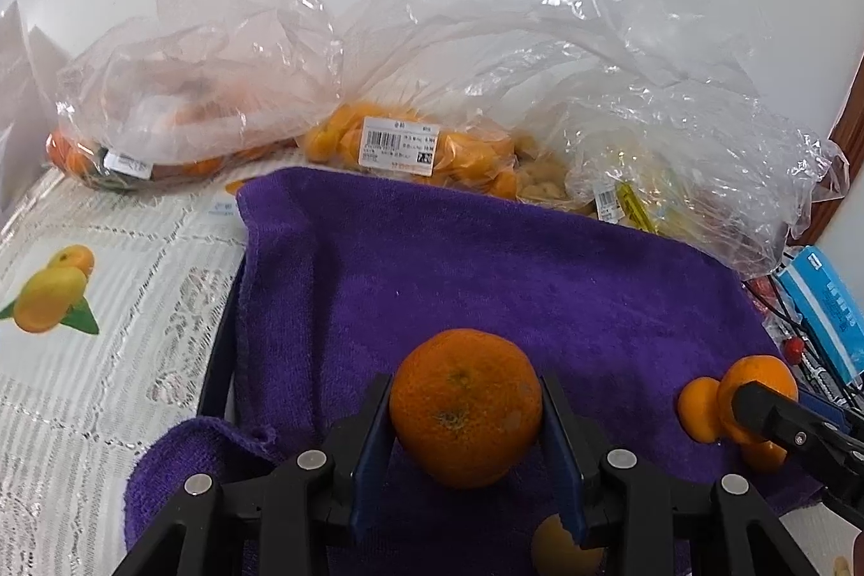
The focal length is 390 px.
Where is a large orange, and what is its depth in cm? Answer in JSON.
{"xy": [467, 405], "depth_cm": 9.5}
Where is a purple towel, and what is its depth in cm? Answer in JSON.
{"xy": [357, 266], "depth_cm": 19.9}
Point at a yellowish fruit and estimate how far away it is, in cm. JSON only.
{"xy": [562, 563], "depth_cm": 10.1}
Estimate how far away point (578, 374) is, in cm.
19.1
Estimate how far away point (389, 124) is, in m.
0.260
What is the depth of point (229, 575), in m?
0.051
